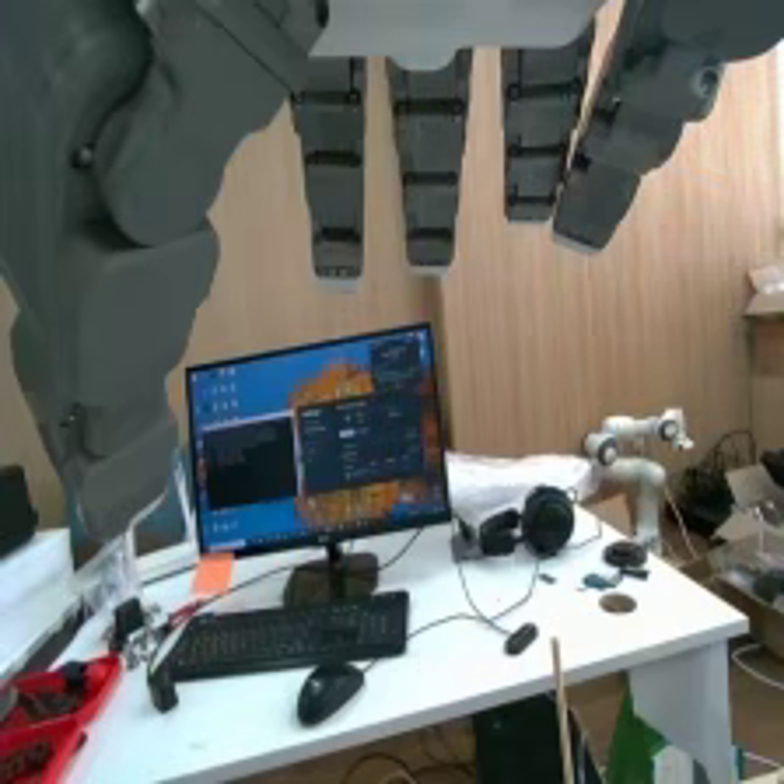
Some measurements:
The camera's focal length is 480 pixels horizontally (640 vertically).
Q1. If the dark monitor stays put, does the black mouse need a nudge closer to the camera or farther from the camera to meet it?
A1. farther

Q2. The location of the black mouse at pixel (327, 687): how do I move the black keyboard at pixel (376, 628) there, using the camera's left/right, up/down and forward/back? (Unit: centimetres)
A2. left 6.5; down 1.0; back 14.9

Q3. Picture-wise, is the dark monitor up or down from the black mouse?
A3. up

